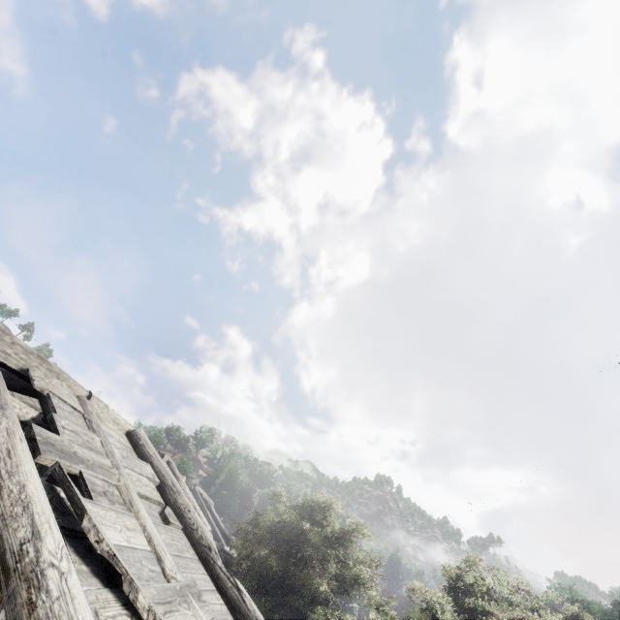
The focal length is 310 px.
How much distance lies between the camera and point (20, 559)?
8.43ft

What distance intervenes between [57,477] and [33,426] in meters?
1.27

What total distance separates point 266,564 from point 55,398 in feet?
42.2

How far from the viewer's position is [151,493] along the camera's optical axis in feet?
20.8

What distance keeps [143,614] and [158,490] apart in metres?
4.36

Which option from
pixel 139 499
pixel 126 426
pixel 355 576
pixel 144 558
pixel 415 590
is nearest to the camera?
pixel 144 558

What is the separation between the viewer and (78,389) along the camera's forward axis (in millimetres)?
6492

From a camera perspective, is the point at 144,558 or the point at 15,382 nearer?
the point at 144,558

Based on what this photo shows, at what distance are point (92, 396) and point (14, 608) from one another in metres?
5.06

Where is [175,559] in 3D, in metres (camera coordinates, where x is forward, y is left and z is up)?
(5.19, 2.25, -4.18)

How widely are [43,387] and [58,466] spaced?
2.59 metres

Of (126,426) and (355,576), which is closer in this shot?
(126,426)

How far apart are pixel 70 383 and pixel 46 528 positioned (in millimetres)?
4248

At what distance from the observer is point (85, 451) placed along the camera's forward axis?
505cm

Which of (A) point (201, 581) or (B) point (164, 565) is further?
(A) point (201, 581)

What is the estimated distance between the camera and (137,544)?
4391mm

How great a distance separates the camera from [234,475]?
4928 cm

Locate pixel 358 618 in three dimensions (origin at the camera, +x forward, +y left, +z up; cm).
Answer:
(4422, -698, -4401)

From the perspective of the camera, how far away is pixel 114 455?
577cm

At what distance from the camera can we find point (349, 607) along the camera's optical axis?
108ft

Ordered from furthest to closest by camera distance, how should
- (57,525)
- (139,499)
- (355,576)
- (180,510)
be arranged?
(355,576) → (180,510) → (139,499) → (57,525)

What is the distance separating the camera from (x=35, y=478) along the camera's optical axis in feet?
10.7

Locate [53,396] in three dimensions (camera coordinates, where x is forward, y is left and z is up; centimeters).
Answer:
(553, 457, -155)
